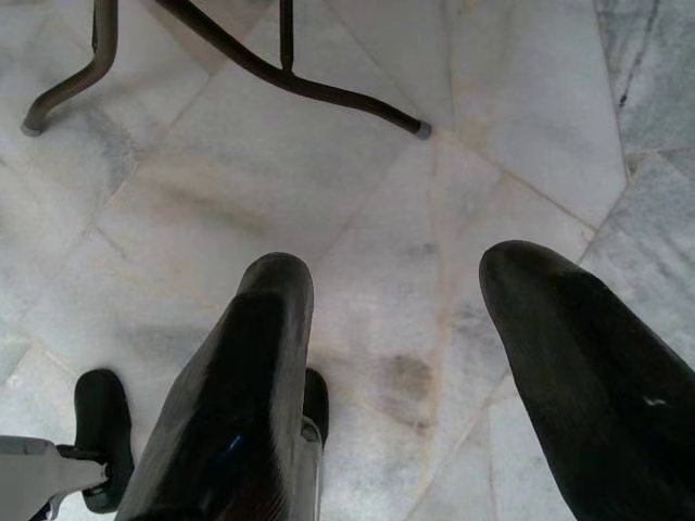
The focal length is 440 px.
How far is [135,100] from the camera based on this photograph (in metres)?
0.691

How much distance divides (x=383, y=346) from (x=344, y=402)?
3.78 inches

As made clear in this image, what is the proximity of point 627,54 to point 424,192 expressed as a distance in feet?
1.325

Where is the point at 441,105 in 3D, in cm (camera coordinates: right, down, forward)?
(14.7, -23.7, 68.7)

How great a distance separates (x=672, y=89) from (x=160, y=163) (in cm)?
81.3

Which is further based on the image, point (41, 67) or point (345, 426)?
point (41, 67)

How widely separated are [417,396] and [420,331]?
92 mm

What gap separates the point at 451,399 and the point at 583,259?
0.289 metres

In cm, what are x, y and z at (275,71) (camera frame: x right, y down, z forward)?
(-8.9, -22.9, 54.0)

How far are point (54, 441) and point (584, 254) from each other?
814 millimetres

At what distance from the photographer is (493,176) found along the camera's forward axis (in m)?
0.671

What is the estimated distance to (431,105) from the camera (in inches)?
27.03

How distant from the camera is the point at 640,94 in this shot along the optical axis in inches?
27.26

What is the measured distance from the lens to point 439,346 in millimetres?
636

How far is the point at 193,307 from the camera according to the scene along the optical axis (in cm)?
64.5

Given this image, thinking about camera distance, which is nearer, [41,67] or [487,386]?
[487,386]

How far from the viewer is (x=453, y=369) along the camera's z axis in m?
0.633

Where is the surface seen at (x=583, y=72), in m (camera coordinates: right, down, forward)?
(0.377, -0.295, 0.697)

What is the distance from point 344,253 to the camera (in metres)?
0.655

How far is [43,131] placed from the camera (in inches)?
27.11
